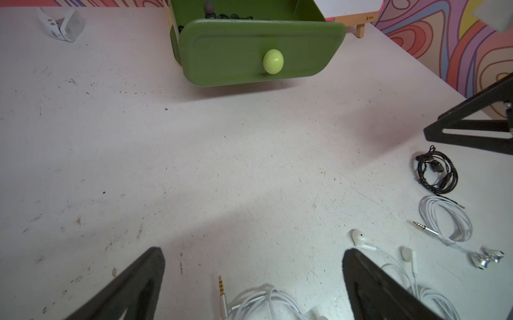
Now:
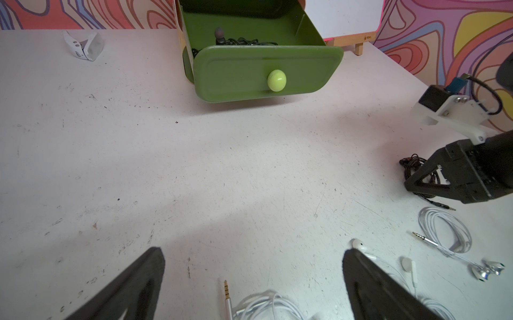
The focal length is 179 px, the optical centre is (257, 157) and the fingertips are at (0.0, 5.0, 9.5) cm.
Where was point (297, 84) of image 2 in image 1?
[296, 66]
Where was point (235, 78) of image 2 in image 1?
[227, 58]
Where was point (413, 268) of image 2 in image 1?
[413, 258]
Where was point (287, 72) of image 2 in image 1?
[285, 52]
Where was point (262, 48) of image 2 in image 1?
[256, 23]
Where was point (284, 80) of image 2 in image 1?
[281, 61]
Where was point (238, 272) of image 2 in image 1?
[233, 267]
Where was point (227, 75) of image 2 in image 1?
[218, 54]
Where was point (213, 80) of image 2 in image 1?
[203, 60]
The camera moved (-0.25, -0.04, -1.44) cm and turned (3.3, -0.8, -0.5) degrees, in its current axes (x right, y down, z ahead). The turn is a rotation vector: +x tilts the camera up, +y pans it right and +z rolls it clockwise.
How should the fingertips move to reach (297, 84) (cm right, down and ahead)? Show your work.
Match in image 1: (296, 66)
Lens distortion: small
Without the rotation = (296, 66) rotated by (-3.3, 0.8, 0.5) degrees = (298, 79)
Disparity in y = 79 - 84 = -5 px, too small to triangulate
Estimated depth ≈ 25.3 cm
Right of the camera ≈ 5.7 cm
Down from the camera ≈ -9.7 cm
Offset = (right, down, depth) - fingertips = (5.7, -9.7, 25.3) - (0.0, 5.0, 9.5) = (5.7, -14.7, 15.8) cm
Between the fingers? no
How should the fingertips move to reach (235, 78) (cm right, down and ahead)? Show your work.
Match in image 1: (227, 58)
Lens distortion: small
Without the rotation = (227, 58) rotated by (-3.3, 0.8, 0.5) degrees = (231, 71)
Disparity in y = 71 - 78 = -7 px, too small to triangulate
Estimated depth ≈ 21.1 cm
Right of the camera ≈ -2.6 cm
Down from the camera ≈ -8.7 cm
Offset = (right, down, depth) - fingertips = (-2.6, -8.7, 21.1) - (0.0, 5.0, 9.5) = (-2.6, -13.7, 11.6) cm
Between the fingers? no
